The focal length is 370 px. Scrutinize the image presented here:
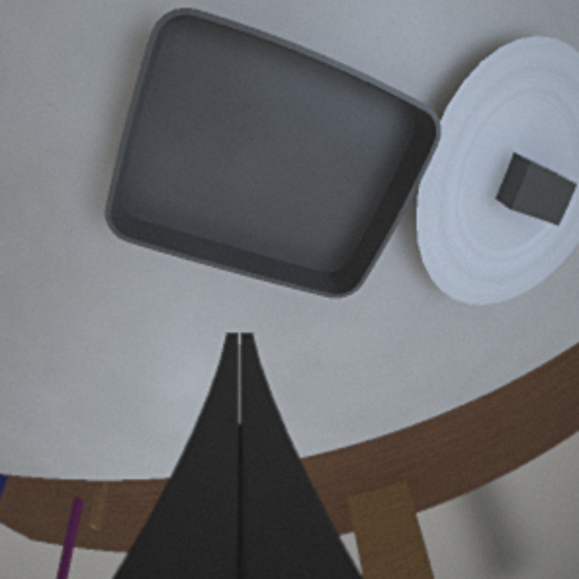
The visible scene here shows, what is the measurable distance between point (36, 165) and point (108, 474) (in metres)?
0.475

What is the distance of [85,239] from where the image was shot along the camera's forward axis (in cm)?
24.5

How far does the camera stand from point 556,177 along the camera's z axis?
0.253 m

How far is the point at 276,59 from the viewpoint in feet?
0.628

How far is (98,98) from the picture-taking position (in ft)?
0.614

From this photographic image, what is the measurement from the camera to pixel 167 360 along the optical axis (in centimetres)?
33.3

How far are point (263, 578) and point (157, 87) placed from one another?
9.09 inches

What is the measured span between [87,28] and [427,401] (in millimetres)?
515

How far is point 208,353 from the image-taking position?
333 millimetres

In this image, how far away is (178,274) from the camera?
10.88 inches

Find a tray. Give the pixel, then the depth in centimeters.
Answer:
(265, 157), 22.8 centimeters

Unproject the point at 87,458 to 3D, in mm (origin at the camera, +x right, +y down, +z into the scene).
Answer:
(-271, 258, 448)

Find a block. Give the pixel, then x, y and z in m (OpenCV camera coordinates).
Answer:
[534, 190], at (0.204, -0.067, 0.256)

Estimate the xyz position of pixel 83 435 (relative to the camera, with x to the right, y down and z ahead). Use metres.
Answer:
(-0.250, 0.200, 0.407)

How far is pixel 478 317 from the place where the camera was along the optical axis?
37.1 centimetres

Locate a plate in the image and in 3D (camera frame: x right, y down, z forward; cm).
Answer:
[476, 155], at (14.8, -9.3, 25.2)
